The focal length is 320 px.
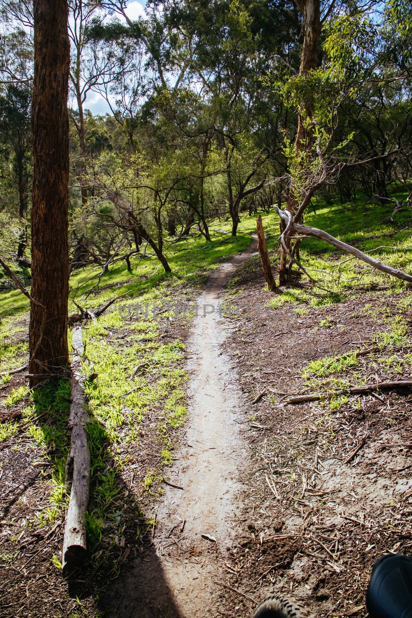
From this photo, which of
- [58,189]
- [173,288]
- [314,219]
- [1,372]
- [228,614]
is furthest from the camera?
[314,219]

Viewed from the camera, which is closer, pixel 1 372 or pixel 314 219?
pixel 1 372

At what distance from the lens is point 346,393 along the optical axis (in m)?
4.14

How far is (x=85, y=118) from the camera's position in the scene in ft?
113

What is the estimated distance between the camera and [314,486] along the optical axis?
313 centimetres

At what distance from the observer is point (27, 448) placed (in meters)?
4.25

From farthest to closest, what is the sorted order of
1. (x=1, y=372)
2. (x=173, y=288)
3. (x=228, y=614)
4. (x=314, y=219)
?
(x=314, y=219)
(x=173, y=288)
(x=1, y=372)
(x=228, y=614)

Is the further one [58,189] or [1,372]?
[1,372]

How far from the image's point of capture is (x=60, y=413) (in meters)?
4.91

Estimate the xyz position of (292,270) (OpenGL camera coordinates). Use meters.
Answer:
(2.55, 1.13, -9.55)

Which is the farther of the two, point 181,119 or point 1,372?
point 181,119

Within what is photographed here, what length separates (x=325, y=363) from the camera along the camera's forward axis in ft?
16.2

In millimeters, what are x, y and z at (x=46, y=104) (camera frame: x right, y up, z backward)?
(-2499, 3203, -5090)

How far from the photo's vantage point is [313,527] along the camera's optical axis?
9.01ft

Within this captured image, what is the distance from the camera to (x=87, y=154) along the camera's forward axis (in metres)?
31.4

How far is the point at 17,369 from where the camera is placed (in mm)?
6402

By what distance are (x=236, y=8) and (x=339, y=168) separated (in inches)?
669

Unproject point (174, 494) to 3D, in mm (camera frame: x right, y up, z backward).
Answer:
(-329, -1958, -3422)

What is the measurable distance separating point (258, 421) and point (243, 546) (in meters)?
1.65

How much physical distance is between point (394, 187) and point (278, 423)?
90.7 ft

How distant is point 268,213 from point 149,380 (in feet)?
113

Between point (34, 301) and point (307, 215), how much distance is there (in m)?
19.9

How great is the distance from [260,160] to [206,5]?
1109 cm
